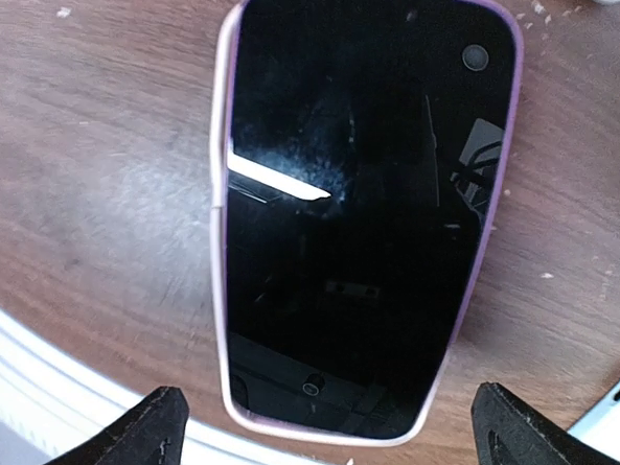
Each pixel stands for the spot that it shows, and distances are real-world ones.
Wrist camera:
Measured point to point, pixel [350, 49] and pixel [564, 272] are 10.5 centimeters apart.
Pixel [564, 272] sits 10.5 centimeters from the camera.
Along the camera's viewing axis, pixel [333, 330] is 10.3 centimeters out.
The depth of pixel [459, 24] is 7.0 centimeters.
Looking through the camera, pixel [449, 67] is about 7.5 centimeters away.
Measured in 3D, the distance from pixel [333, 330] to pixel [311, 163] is 5.0 centimeters.
